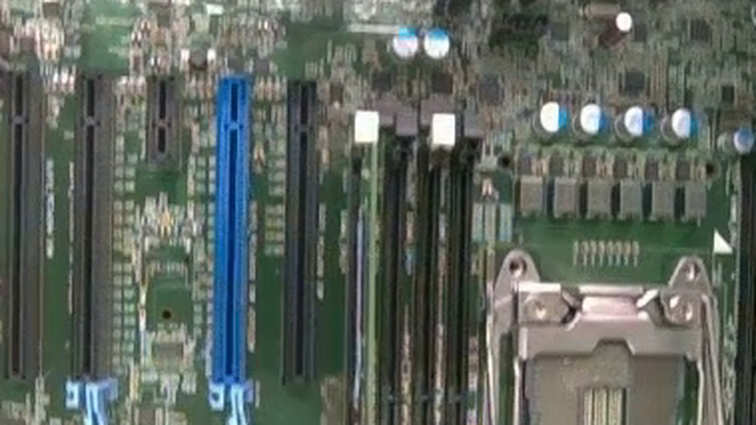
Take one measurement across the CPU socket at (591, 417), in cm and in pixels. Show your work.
Real span ≈ 7.7 cm
Edge pixels: (481, 417), (721, 417)
Span in pixels = 721 - 481 = 240 px
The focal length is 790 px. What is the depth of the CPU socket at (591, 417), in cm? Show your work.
Distance from the camera = focal length * real span / span in pixels = 790 * 7.7 / 240 = 25.3 cm
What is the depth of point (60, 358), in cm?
23.5
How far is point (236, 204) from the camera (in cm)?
23.3
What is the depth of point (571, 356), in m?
0.243
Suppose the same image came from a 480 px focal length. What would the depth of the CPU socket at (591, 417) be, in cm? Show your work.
Distance from the camera = focal length * real span / span in pixels = 480 * 7.7 / 240 = 15.4 cm
